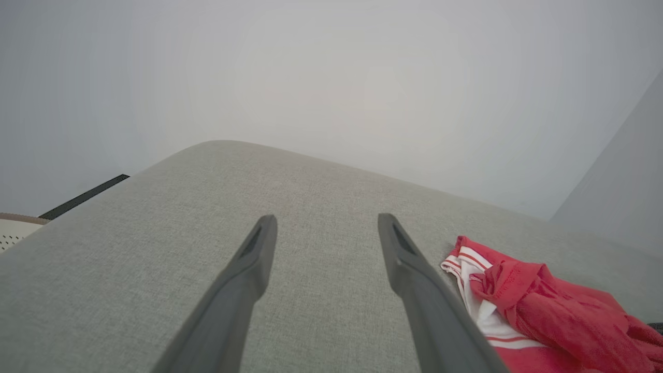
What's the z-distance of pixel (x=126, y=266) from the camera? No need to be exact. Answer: 23 centimetres
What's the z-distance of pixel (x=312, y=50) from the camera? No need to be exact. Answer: 63 centimetres
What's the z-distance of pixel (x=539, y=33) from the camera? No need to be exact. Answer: 53 centimetres
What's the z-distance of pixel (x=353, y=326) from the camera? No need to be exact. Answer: 22 centimetres
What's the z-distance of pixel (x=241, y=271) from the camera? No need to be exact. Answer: 7 centimetres
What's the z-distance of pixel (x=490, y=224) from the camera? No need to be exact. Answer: 41 centimetres
